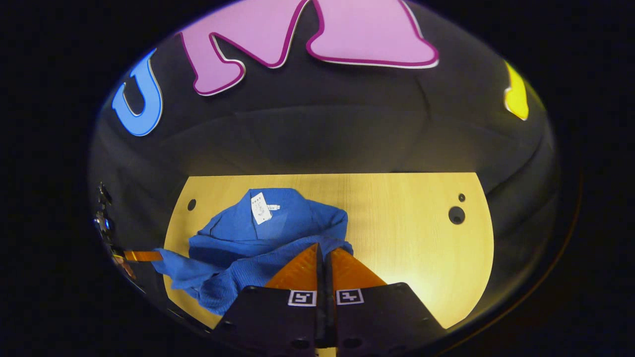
Which one is deeper in the image, the spot at pixel [303, 265] or the spot at pixel [314, 229]? Answer: The spot at pixel [314, 229] is further away.
What's the difference between how far the spot at pixel [328, 206] is and how far the spot at pixel [235, 78] is from the camera? A rough figure will do. Answer: Roughly 21 cm.
Estimate depth: the spot at pixel [406, 99]. A rough figure will do. Answer: Depth: 18 cm.
The spot at pixel [426, 212] and the spot at pixel [335, 100]: which one is nearer to the camera? Answer: The nearer one is the spot at pixel [335, 100].
